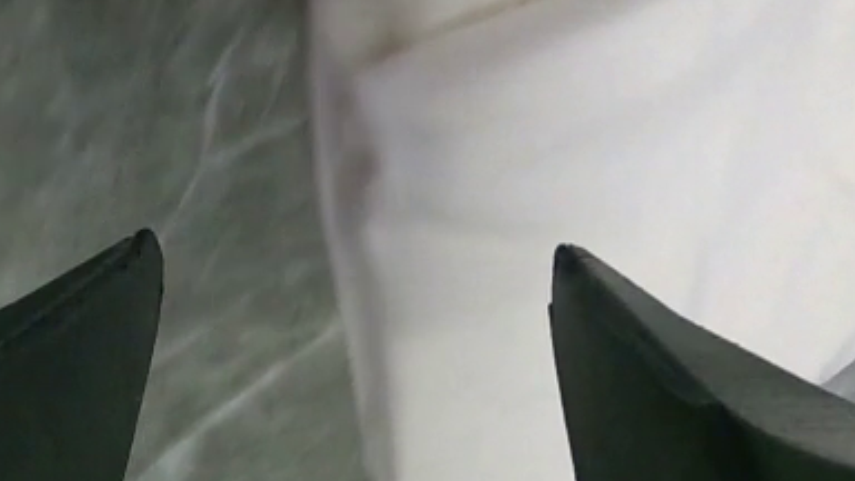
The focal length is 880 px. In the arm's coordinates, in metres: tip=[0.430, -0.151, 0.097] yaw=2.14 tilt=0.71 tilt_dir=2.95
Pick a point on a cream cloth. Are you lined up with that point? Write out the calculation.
Cream cloth: at (735, 112)
Going straight down, the gripper lands at: (198, 117)
Offset right in the picture: about 0.160 m
Offset up in the picture: about -0.016 m
Picture right, in the arm's axes = (cos(yaw), sin(yaw)) = (cos(2.14), sin(2.14)) = (-0.539, 0.842)
Picture up, in the arm's axes = (-sin(yaw), cos(yaw)) = (-0.842, -0.539)
Move = offset right * picture right + offset up * picture up = 0.160 * (-0.539, 0.842) + (-0.016) * (-0.842, -0.539) = (-0.073, 0.143) m
New position = tip + move = (0.430, -0.151) + (-0.073, 0.143) = (0.357, -0.008) m
Length of the move = sqrt((-0.073)^2 + 0.143^2) = 0.161 m
Lined up (within 0.02 m)? 0.161 >= 0.02, so no
